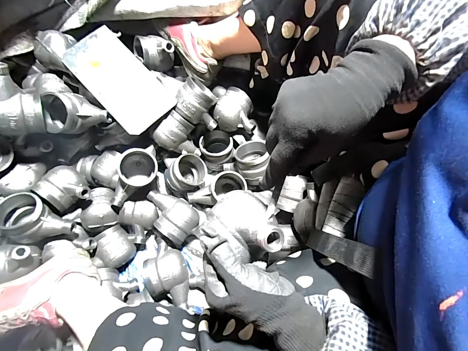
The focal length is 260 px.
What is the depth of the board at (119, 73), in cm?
53.8
